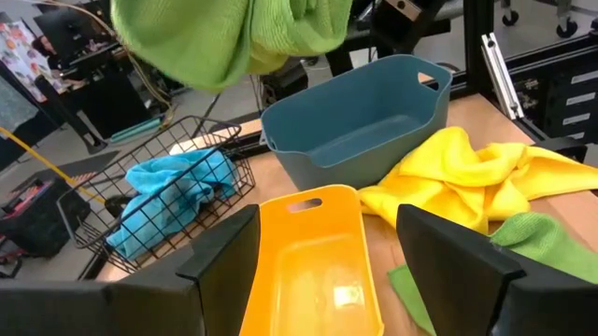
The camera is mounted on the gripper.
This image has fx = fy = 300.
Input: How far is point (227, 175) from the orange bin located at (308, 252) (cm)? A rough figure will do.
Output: About 24 centimeters
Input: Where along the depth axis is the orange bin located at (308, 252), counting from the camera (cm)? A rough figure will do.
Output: About 41 centimeters
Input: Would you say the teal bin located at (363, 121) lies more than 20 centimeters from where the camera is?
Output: Yep
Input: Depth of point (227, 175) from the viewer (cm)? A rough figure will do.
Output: About 57 centimeters
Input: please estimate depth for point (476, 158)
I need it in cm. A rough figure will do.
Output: About 39 centimeters
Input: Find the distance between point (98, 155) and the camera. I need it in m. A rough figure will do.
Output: About 3.78 meters
